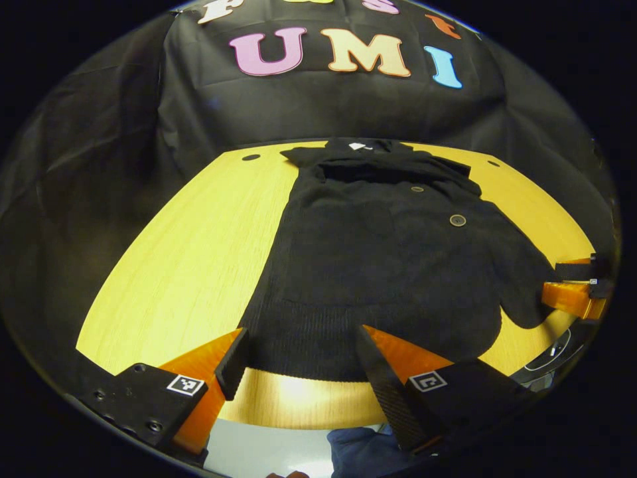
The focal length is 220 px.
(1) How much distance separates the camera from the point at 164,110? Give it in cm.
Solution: 50.5 cm
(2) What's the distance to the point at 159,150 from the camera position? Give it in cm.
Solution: 55.4 cm
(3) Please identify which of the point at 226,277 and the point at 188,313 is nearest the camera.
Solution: the point at 188,313
